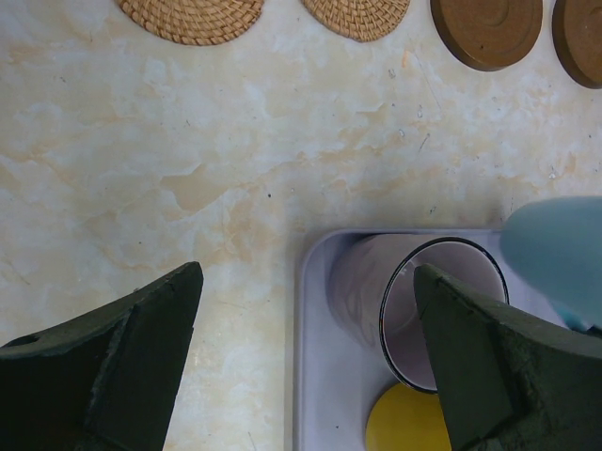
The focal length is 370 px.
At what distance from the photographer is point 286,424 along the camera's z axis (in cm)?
27.2

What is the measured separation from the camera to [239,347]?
259 mm

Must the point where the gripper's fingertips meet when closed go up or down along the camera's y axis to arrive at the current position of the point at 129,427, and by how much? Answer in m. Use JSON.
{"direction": "down", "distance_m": 0.031}

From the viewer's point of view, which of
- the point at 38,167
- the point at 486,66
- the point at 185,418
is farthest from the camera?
the point at 486,66

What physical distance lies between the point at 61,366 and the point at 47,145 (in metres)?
0.203

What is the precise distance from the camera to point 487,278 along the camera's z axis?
22.1cm

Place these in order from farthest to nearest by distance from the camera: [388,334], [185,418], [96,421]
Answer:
[388,334] → [185,418] → [96,421]

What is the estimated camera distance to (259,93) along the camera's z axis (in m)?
0.257

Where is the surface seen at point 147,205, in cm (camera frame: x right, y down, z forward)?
(-10.3, -1.4, 23.8)

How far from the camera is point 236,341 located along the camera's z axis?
25.8 centimetres

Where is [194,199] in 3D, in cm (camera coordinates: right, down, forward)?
(-7.5, -1.8, 24.6)

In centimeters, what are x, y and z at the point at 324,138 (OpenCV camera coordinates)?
(1.4, -6.5, 27.3)

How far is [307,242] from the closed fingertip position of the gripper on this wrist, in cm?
12.3

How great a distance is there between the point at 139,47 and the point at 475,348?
25.1 cm

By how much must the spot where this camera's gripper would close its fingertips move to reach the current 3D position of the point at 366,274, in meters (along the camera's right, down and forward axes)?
(0.036, 0.010, 0.073)

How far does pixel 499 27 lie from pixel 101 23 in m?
0.307

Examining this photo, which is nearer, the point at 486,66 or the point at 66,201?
the point at 66,201

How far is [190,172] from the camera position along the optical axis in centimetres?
24.5

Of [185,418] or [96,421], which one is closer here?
[96,421]

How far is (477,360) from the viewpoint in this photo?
0.093m

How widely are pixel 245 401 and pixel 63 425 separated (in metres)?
0.213

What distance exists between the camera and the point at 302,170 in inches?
10.59

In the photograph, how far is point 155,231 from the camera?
240 mm

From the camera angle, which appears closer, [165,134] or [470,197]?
[165,134]

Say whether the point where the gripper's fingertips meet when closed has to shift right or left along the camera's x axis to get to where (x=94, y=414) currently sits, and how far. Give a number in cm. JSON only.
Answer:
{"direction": "left", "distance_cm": 4.5}

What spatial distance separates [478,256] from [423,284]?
99 mm

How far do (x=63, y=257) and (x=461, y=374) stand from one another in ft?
0.751
